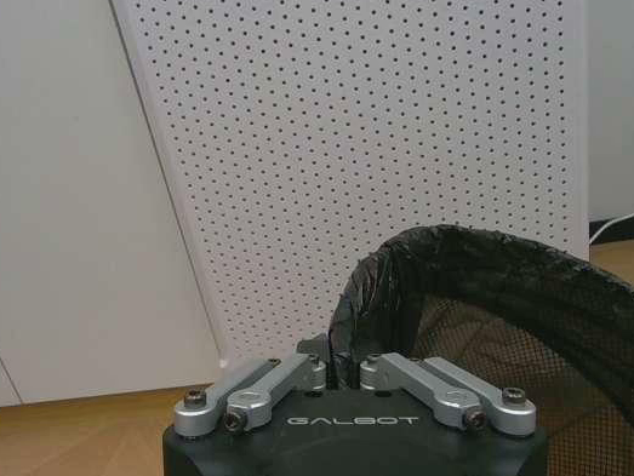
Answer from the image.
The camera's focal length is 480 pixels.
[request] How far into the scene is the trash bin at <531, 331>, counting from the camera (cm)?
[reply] 27.7 centimetres
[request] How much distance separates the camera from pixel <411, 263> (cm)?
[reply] 26.4 centimetres
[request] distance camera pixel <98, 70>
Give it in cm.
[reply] 64.4 centimetres
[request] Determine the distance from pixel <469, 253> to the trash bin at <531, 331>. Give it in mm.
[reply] 58 millimetres
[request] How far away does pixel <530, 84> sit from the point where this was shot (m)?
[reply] 0.567 metres
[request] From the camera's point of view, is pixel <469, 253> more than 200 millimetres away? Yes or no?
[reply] yes
